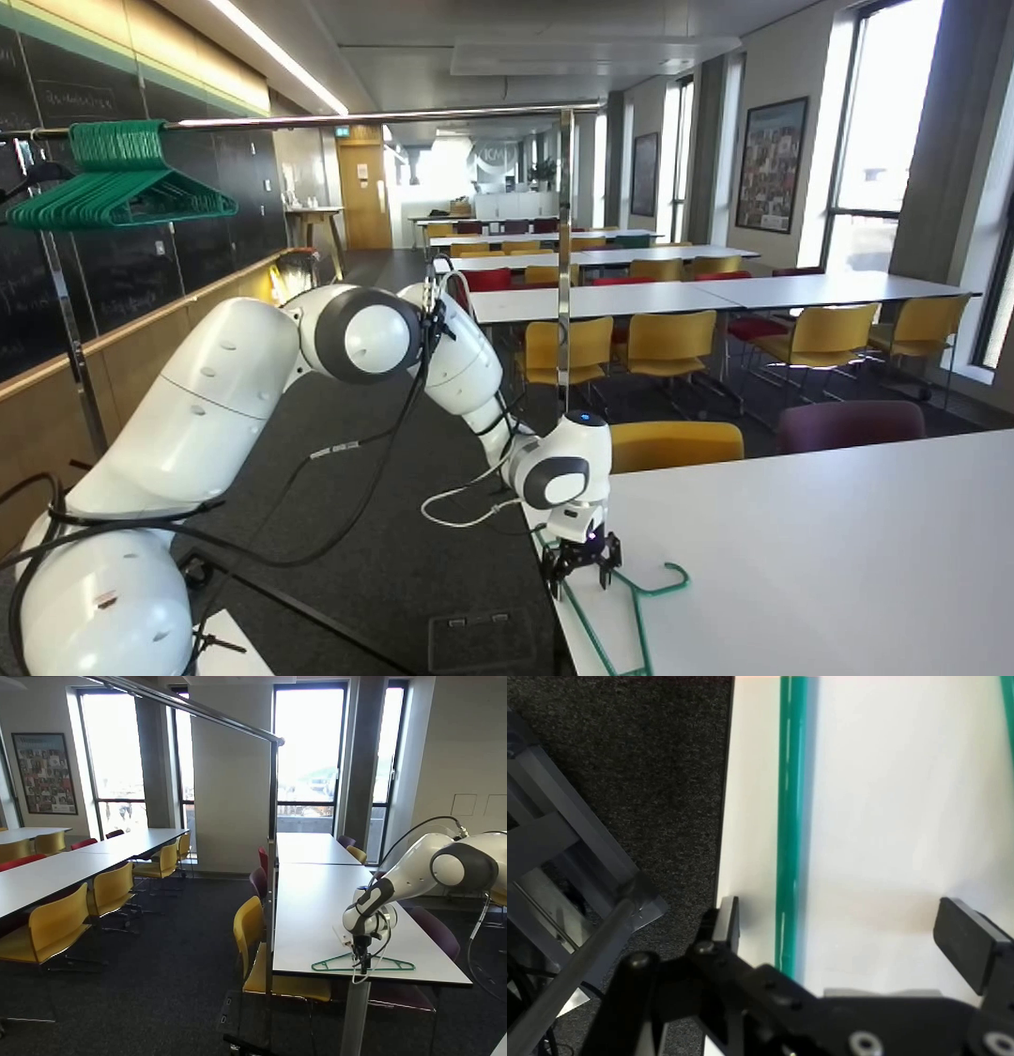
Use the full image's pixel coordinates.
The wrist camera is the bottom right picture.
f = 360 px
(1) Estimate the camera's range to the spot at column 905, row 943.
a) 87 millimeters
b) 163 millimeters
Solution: b)
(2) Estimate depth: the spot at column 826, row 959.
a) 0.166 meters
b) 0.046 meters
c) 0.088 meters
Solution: a)
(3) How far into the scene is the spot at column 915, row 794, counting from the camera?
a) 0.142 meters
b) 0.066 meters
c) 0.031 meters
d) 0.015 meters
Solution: a)
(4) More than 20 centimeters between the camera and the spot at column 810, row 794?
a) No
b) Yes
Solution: a)
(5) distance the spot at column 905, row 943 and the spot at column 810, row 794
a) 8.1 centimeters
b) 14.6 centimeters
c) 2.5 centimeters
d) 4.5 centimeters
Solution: a)
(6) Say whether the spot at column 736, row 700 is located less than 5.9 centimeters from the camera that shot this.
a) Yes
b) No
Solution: b)
